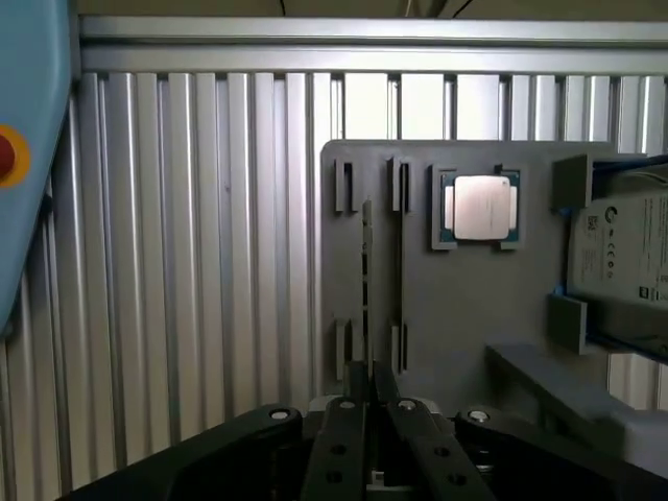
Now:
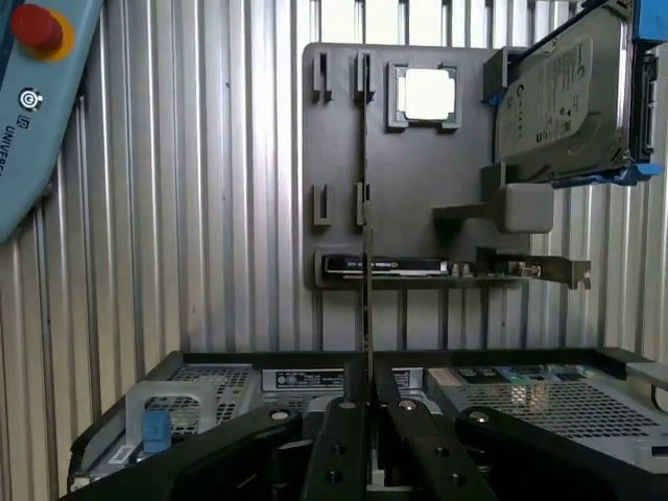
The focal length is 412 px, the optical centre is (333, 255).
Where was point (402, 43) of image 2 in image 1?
[448, 134]
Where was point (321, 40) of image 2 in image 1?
[345, 132]
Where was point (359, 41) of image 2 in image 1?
[393, 132]
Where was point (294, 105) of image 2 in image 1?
[311, 213]
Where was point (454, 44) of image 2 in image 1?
[514, 134]
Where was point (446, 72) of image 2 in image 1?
[506, 178]
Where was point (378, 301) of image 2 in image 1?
hidden
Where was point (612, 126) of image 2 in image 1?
out of view
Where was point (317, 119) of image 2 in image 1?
[340, 235]
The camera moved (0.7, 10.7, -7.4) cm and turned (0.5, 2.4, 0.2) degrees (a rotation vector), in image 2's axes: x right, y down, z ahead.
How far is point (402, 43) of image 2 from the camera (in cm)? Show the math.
In image 1: (448, 134)
Lens distortion: small
With the camera's turn undone = (448, 134) rotated by (-0.5, -2.4, -0.2) degrees = (429, 139)
Shift in y = 139 - 43 = 96 px
Pixels from centre = 139 - 255 = -116 px
Depth = (focal length · move down - pixels from centre · move ahead) / shift = (412 · 10.7 - (-116) · (-7.4)) / 96 = (4408.4 - 858.4) / 96 = 3550 / 96 = 37.0 cm
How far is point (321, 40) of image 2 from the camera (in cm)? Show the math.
In image 1: (345, 132)
Lens distortion: small
With the camera's turn undone = (345, 132) rotated by (-0.5, -2.4, -0.2) degrees = (327, 136)
Shift in y = 136 - 40 = 96 px
Pixels from centre = 136 - 255 = -119 px
Depth = (focal length · move down - pixels from centre · move ahead) / shift = (412 · 10.7 - (-119) · (-7.4)) / 96 = (4408.4 - 880.6) / 96 = 3527.8 / 96 = 36.7 cm
